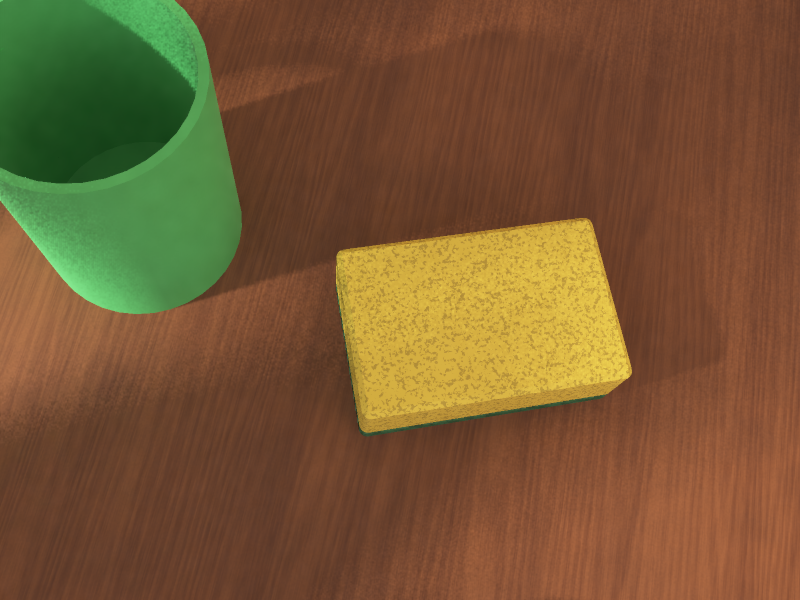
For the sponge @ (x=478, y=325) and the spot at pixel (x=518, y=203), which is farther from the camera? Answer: The spot at pixel (x=518, y=203).
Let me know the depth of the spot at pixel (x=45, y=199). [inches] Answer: 9.0 in.
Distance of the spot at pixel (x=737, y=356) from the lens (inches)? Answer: 12.9 in.
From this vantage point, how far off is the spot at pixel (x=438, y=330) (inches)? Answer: 11.4 in.
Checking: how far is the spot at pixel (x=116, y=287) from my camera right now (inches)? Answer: 11.4 in.
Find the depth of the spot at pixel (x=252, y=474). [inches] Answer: 11.8 in.
